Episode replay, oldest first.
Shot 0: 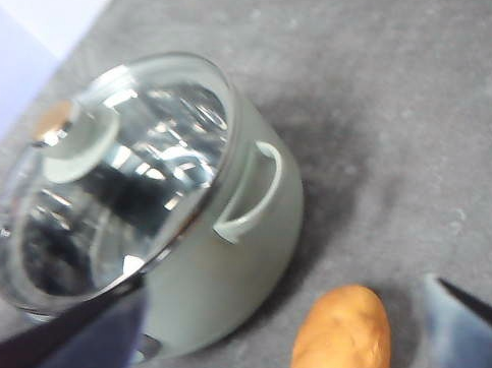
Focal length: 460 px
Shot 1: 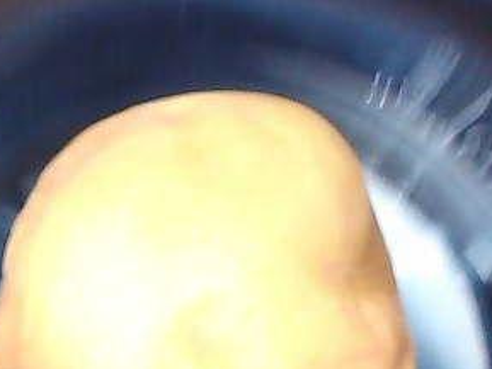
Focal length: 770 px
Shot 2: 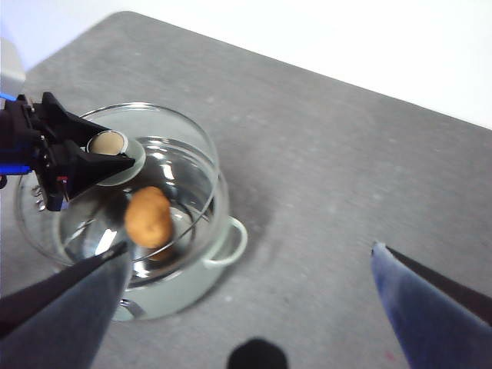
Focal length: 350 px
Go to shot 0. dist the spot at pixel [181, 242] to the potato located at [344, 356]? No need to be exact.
about 0.13 meters
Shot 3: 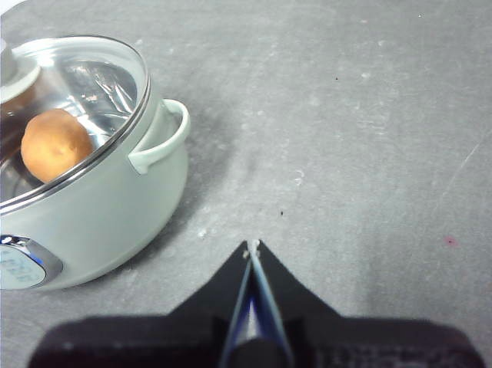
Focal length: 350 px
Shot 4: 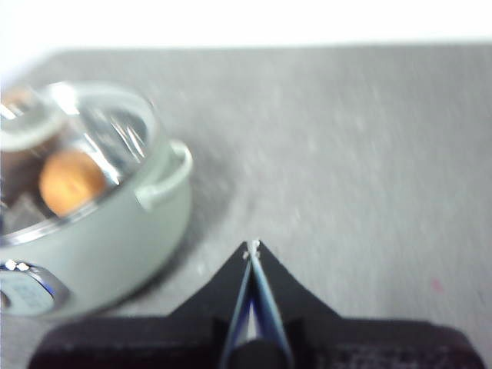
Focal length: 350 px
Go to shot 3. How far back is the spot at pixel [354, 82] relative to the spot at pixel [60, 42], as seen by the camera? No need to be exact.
about 0.11 meters
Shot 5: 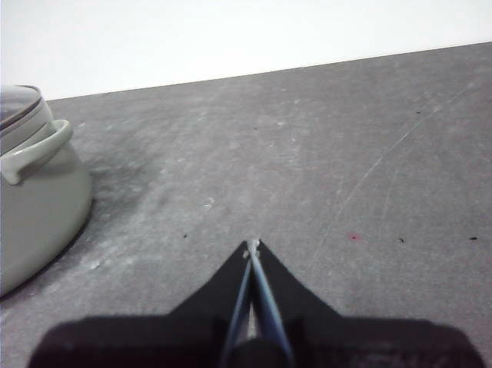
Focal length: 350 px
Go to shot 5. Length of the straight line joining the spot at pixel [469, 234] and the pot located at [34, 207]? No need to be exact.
about 0.36 meters
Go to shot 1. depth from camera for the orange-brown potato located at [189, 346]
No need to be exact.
about 0.09 meters
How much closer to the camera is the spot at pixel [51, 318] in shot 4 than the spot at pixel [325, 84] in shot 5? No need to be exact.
0.29 meters
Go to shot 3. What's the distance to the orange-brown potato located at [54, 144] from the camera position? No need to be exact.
about 0.33 meters
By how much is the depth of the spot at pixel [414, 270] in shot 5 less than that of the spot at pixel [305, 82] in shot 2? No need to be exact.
0.56 meters
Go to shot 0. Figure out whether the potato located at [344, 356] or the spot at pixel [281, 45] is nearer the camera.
the potato located at [344, 356]
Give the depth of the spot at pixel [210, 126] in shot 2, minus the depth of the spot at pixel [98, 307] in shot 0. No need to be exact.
0.62 meters
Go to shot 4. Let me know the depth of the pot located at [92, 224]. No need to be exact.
about 0.29 meters
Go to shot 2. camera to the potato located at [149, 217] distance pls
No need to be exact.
about 0.48 meters
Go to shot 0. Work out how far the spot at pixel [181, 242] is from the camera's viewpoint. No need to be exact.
about 0.30 meters
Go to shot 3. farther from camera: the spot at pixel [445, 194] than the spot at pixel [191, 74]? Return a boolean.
false
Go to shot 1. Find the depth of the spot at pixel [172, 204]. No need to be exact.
about 0.09 meters
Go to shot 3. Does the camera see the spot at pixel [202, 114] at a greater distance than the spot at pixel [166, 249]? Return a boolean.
true
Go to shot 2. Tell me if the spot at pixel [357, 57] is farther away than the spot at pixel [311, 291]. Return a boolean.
true
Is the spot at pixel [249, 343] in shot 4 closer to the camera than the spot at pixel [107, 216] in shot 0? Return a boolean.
true
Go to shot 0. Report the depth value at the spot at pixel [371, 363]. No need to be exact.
about 0.28 meters
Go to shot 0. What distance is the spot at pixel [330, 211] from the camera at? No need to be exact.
about 0.41 meters
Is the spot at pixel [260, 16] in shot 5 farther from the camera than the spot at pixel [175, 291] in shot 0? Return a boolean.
true
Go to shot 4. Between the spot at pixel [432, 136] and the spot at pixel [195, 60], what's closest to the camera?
the spot at pixel [432, 136]
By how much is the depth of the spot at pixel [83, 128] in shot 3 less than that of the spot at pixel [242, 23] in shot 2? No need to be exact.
0.47 meters
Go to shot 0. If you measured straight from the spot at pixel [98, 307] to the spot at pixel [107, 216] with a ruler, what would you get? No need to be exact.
about 0.39 meters
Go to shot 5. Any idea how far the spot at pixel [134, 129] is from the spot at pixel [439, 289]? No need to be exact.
about 0.53 meters
